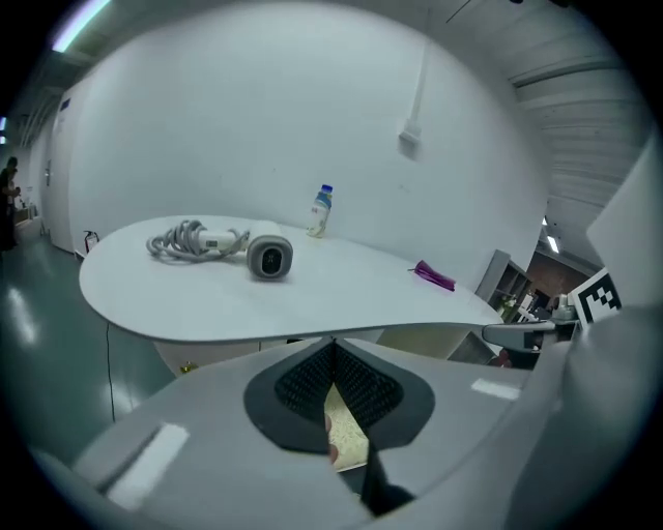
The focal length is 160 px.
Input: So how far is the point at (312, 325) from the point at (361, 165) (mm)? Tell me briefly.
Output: About 694 mm, straight-line.
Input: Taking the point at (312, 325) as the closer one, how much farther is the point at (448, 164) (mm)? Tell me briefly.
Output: Estimated 465 mm.
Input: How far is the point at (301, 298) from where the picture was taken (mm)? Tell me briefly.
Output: Around 225 mm.
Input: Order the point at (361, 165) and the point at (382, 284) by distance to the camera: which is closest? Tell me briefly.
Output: Looks like the point at (382, 284).
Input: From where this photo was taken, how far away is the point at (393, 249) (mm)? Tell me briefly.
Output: About 786 mm from the camera.
